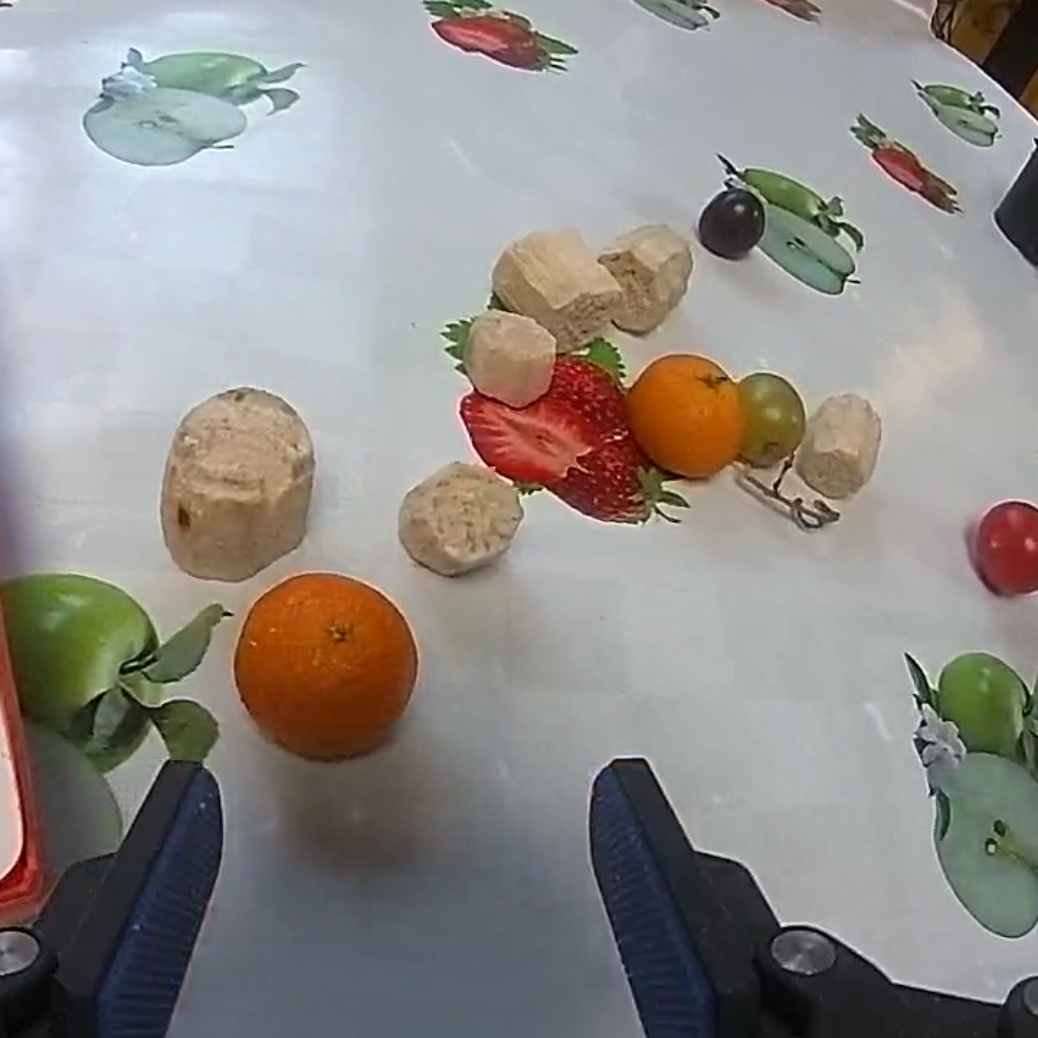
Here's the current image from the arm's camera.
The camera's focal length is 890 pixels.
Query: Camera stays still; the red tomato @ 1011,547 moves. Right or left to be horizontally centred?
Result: left
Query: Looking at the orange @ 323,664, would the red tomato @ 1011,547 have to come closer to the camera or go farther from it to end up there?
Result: closer
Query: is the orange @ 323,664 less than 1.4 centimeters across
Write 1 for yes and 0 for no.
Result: 0
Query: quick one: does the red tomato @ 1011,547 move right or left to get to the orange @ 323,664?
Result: left
